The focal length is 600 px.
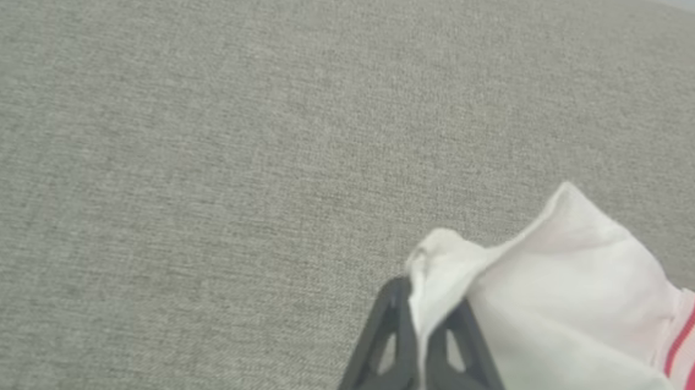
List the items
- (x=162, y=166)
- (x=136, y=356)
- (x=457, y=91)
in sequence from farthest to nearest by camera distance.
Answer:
(x=457, y=91)
(x=162, y=166)
(x=136, y=356)

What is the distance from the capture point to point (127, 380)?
17.0 cm

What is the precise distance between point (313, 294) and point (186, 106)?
97 mm

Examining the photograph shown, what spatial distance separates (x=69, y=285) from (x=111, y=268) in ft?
0.04

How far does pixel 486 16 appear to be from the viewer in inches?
13.43

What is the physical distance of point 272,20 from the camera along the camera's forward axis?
29.7cm

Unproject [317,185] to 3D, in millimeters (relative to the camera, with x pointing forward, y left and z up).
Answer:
(224, 11, 3)

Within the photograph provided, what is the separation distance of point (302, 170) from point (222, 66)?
0.07m

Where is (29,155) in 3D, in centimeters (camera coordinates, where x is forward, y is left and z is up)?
(21.8, 10.5, 1.2)

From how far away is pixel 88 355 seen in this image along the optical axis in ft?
0.57

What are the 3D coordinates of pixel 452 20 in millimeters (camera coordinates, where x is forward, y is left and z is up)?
(329, -57, 95)

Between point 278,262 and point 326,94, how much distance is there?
0.295 feet

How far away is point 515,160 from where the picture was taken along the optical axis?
24.7cm

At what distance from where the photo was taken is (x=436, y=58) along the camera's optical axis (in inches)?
11.61

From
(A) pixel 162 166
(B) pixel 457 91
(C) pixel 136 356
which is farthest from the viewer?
(B) pixel 457 91

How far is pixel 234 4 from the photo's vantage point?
0.997 ft

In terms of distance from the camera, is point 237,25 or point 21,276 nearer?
point 21,276

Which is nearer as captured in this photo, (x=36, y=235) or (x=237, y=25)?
(x=36, y=235)

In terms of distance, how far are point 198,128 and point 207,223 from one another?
0.05 m

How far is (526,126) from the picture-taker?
26.5 centimetres

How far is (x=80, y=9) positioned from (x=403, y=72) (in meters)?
0.14

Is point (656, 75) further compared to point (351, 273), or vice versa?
point (656, 75)

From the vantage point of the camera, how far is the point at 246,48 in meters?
0.28
